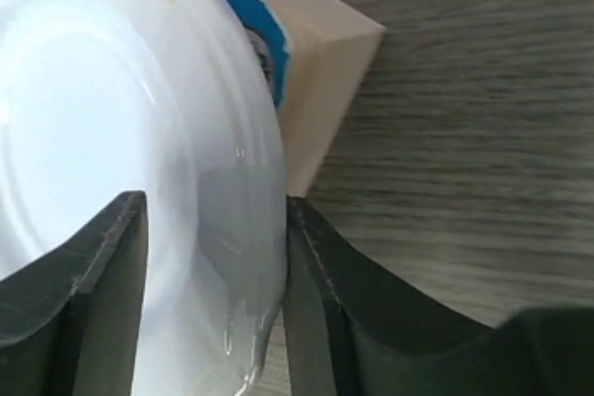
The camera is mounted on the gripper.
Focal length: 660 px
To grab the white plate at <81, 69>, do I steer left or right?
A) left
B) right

A

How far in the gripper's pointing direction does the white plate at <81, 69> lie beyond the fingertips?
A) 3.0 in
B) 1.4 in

B

